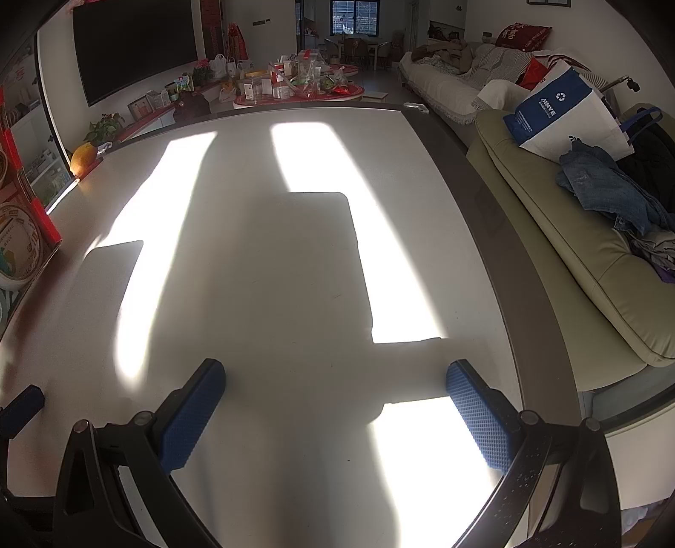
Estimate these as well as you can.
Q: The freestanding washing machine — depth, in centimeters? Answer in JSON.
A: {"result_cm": null}
